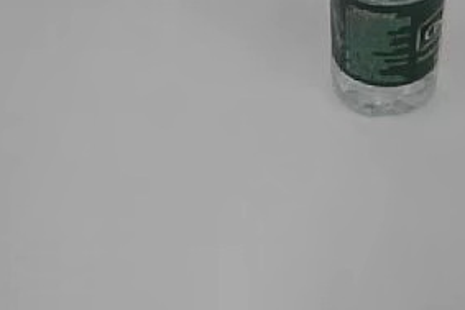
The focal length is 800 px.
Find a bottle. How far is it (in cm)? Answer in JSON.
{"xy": [390, 22], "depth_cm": 38.7}
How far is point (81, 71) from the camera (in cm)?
46.3
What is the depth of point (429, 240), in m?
0.40
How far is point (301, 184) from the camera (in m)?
0.42
